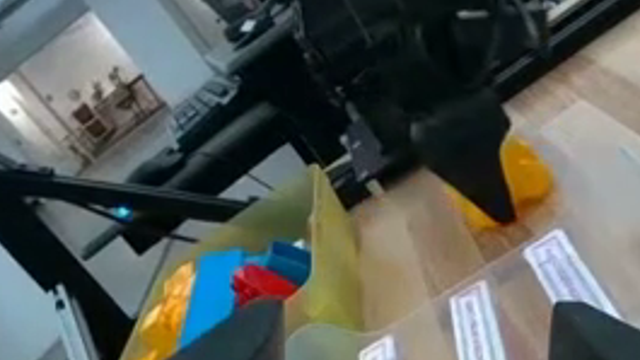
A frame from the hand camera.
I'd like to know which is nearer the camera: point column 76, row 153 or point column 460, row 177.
point column 460, row 177
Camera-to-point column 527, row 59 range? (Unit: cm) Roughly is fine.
74
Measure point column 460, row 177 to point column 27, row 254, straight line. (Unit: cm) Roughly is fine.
47
